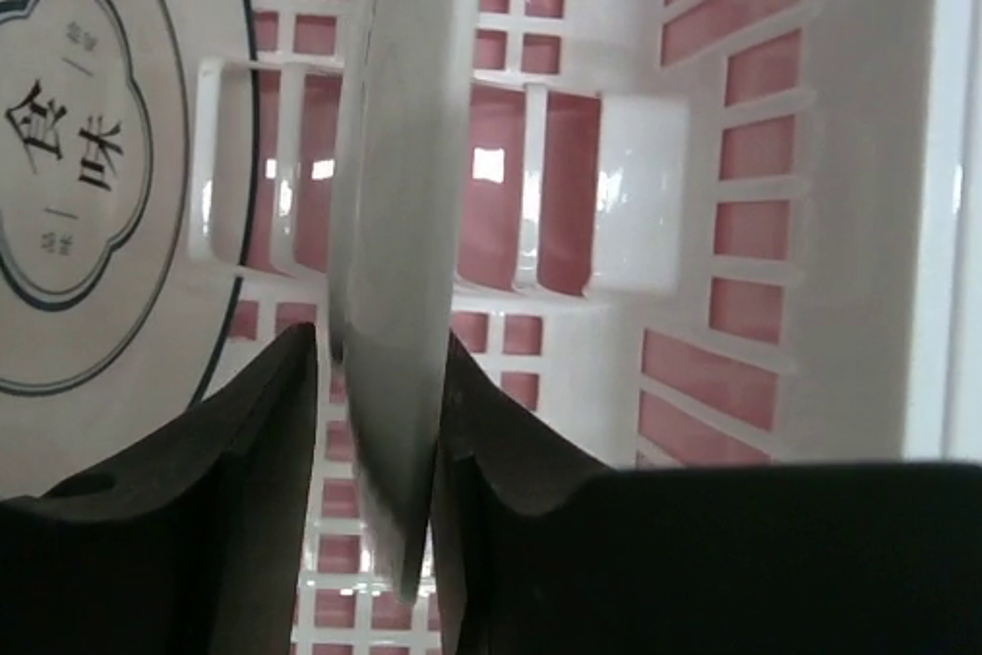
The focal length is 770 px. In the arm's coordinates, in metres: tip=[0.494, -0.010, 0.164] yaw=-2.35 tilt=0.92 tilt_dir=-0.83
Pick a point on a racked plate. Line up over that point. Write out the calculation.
Racked plate: pixel (421, 117)
Where the gripper would land: (368, 337)
Offset right in the image ≈ 0.006 m
Offset up in the image ≈ 0.032 m
Image right, in the arm's axes = (cos(yaw), sin(yaw)) = (cos(-2.35), sin(-2.35)) = (-0.703, -0.711)
Image up, in the arm's axes = (-sin(yaw), cos(yaw)) = (0.711, -0.703)
Move = offset right × image right + offset up × image up = 0.006 × (-0.703, -0.711) + 0.032 × (0.711, -0.703) = (0.019, -0.027) m
Goal = tip + move = (0.494, -0.010) + (0.019, -0.027) = (0.513, -0.037) m
Distance to move = √(0.019² + (-0.027)²) = 0.033 m
Lined up to begin with (within 0.02 m)? 0.033 ≥ 0.02, so no
